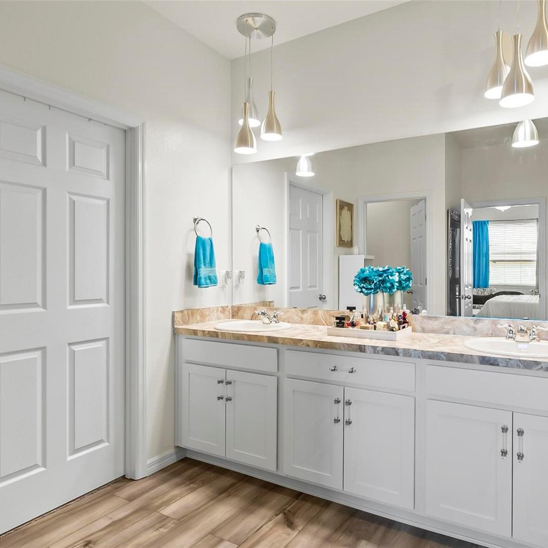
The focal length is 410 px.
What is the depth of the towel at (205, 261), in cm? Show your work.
Opposite edges: (205, 236), (205, 287)
Actual span ~ 34.1 cm
Span in the image = 287 - 236 = 51 px
Distance from the camera = focal length * actual span / span in the image = 410 * 34.1 / 51 = 274.1 cm
